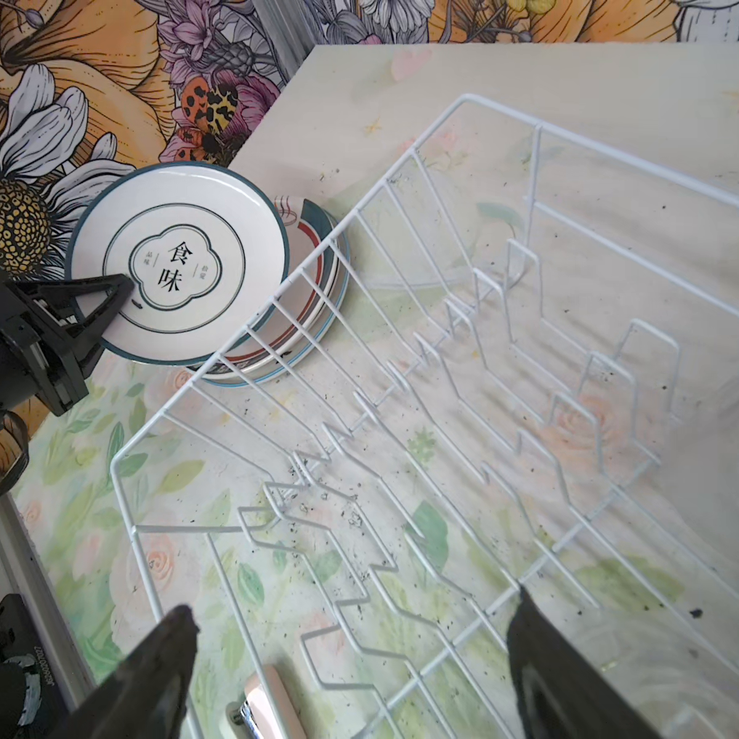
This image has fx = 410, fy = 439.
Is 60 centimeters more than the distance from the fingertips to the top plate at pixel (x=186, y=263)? Yes
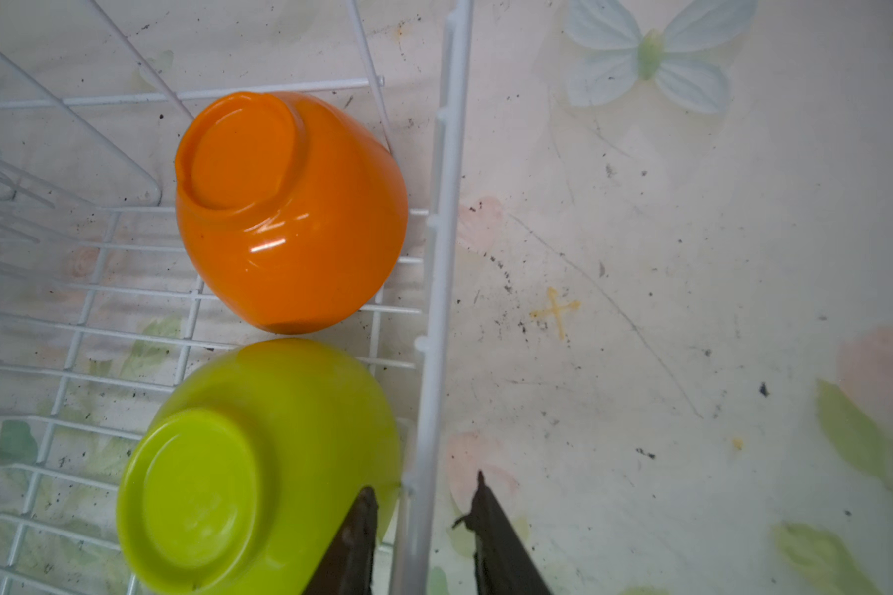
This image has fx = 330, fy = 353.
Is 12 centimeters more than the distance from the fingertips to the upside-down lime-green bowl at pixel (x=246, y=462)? Yes
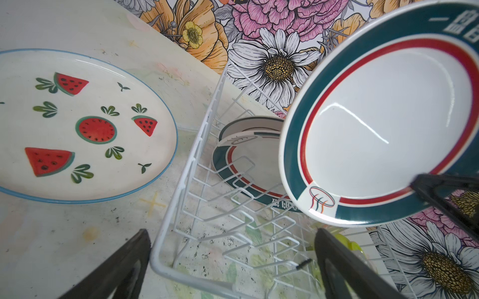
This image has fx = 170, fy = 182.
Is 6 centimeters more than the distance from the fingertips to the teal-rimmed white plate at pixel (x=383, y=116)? No
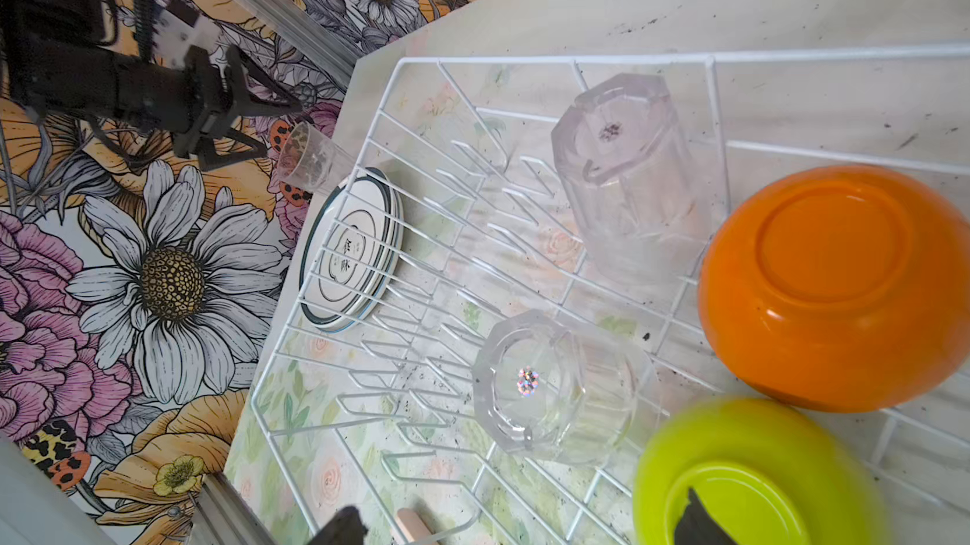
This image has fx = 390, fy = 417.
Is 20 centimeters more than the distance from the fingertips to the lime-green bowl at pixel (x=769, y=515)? Yes
